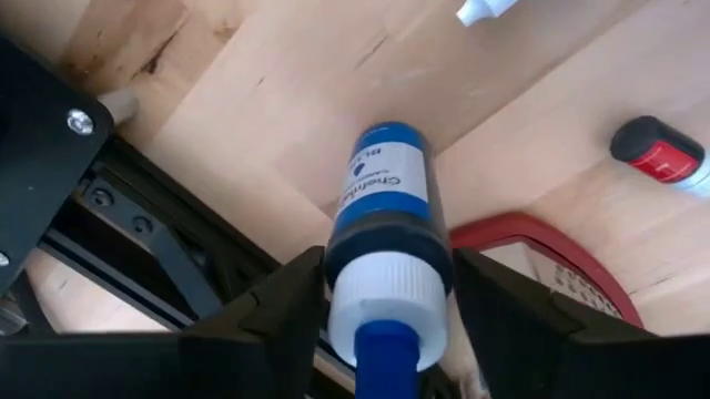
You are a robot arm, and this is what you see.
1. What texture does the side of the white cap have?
The side of the white cap has fine vertical ridges.
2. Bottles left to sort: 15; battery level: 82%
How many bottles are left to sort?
15 bottles
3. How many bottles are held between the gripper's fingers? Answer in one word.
One
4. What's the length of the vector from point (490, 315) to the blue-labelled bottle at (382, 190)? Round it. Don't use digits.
four centimetres
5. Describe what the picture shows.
A gripper's dark fingers are holding a small bottle over a light wooden surface, with a red-rimmed object, a small dark container and a black metal frame nearby.
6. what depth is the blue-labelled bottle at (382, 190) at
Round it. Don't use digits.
ten centimetres
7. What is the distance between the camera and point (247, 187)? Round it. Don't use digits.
eighteen centimetres
